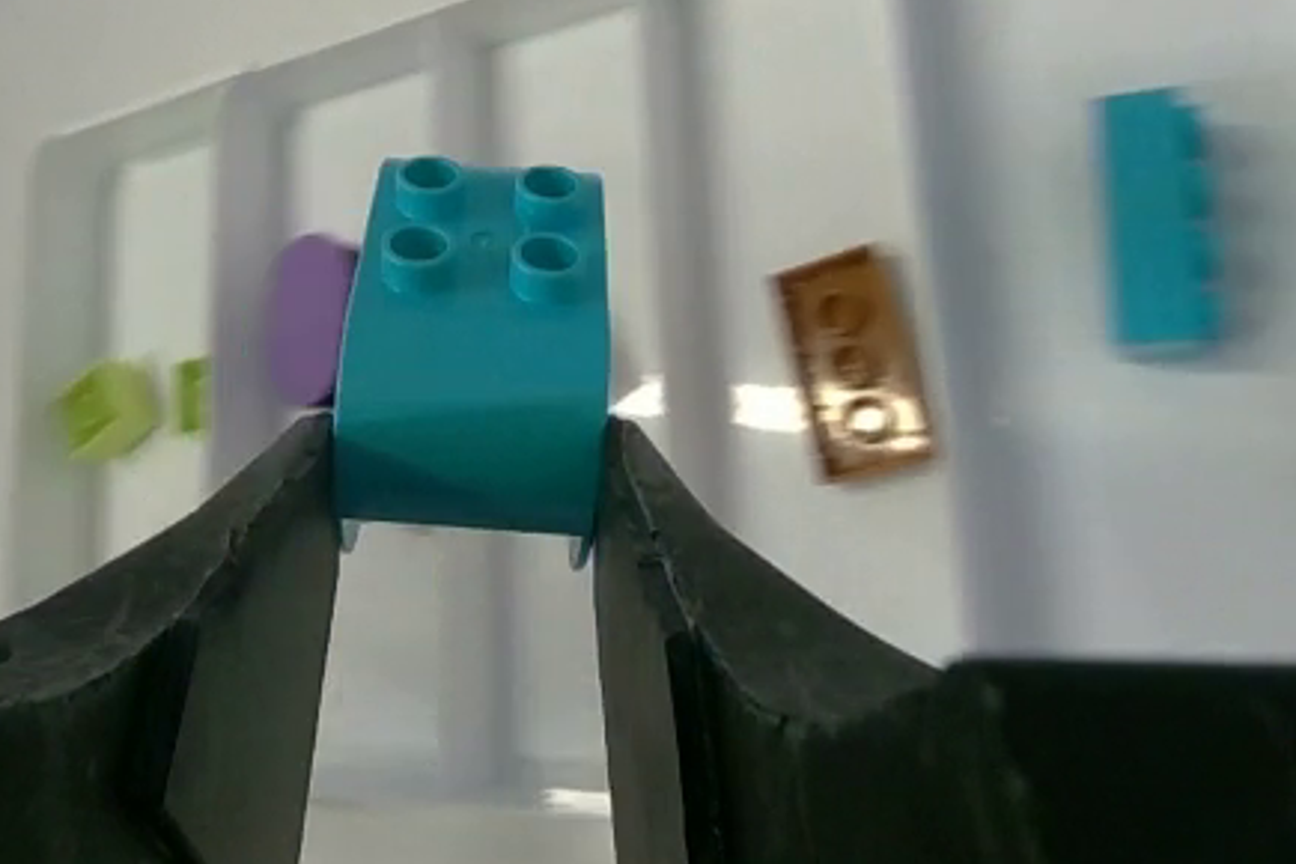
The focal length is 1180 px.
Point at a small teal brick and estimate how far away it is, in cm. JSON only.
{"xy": [475, 353], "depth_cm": 14.1}
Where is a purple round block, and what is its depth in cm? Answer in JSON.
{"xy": [317, 263], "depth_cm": 42.1}
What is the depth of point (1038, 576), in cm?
30.6
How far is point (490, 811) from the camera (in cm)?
36.0
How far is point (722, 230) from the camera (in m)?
0.371
